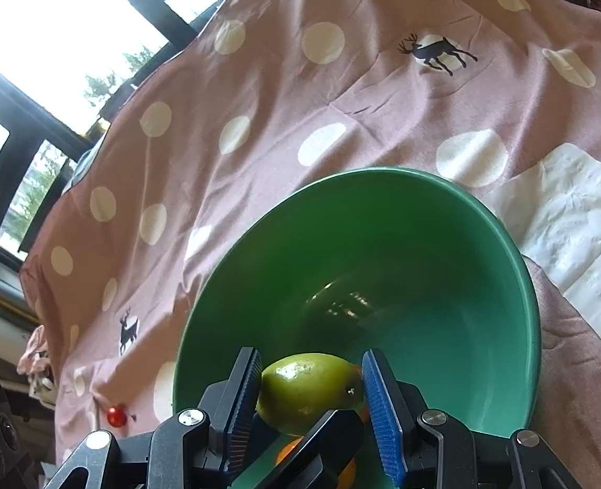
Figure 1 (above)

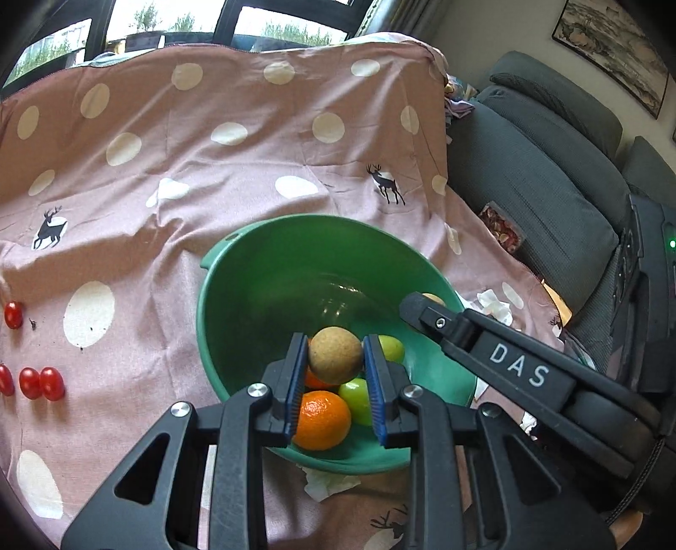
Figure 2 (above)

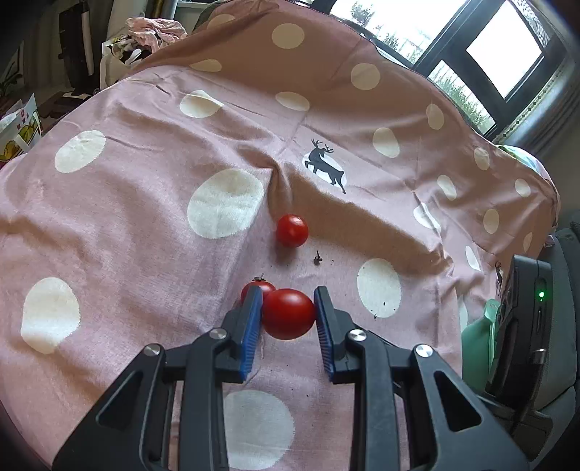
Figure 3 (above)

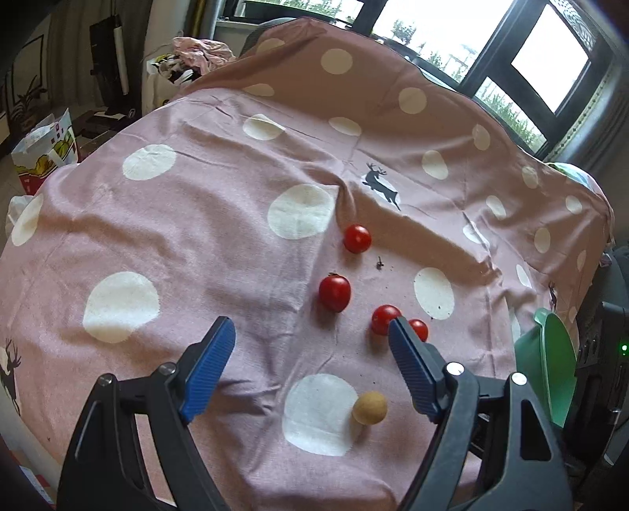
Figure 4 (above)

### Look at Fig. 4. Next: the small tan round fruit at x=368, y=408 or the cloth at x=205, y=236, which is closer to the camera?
The small tan round fruit

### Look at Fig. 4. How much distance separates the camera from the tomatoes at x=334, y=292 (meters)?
0.195 m

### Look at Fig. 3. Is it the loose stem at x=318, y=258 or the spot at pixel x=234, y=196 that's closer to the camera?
The spot at pixel x=234, y=196

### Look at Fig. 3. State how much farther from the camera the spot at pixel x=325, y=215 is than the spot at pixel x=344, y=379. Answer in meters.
0.158 m

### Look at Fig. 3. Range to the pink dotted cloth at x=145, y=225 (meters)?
0.154 m

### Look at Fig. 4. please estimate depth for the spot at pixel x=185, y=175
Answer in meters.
0.228 m

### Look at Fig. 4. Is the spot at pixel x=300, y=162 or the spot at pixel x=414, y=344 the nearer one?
The spot at pixel x=414, y=344

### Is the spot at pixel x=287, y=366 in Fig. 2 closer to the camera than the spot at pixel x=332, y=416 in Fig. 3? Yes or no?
Yes

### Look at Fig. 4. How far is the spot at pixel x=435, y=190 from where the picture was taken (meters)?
0.403 m

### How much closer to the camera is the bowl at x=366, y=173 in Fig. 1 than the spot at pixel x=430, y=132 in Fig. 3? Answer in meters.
0.233 m

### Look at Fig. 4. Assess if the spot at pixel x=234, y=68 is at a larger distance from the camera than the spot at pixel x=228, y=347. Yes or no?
Yes

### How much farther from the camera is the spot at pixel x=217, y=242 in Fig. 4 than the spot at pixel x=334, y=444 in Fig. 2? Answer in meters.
0.055 m

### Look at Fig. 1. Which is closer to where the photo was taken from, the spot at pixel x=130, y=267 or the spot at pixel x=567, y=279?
The spot at pixel x=567, y=279

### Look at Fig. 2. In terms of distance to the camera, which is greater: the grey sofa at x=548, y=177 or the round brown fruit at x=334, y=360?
The grey sofa

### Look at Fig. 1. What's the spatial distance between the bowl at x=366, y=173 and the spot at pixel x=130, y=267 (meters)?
0.495 m

